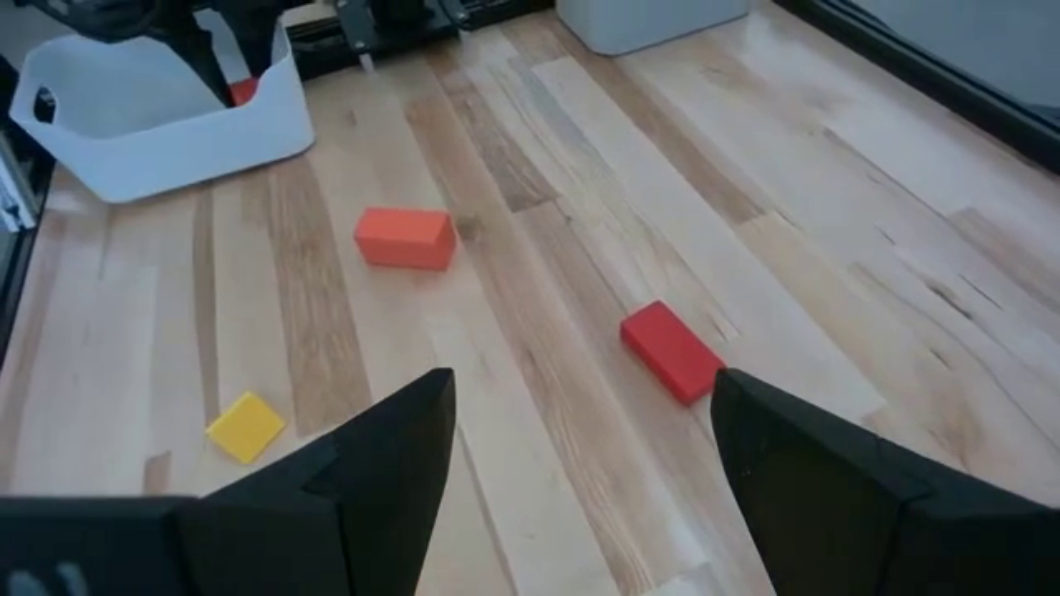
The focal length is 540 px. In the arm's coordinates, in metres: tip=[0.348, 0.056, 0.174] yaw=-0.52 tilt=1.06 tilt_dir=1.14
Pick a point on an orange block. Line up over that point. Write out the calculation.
Orange block: pixel (406, 235)
Where the gripper would land: (619, 592)
Offset right in the image ≈ -0.122 m
Offset up in the image ≈ 0.210 m
Image right, in the arm's axes = (cos(yaw), sin(yaw)) = (cos(-0.52), sin(-0.52)) = (0.868, -0.497)
Image up, in the arm's axes = (-sin(yaw), cos(yaw)) = (0.497, 0.868)
Move = offset right · image right + offset up · image up = -0.122 · (0.868, -0.497) + 0.210 · (0.497, 0.868) = (-0.002, 0.243) m
New position = tip + move = (0.348, 0.056) + (-0.002, 0.243) = (0.346, 0.299) m
Length of the move = √((-0.002)² + 0.243²) = 0.243 m
Lined up before moving (within 0.02 m)? 0.243 ≥ 0.02, so no
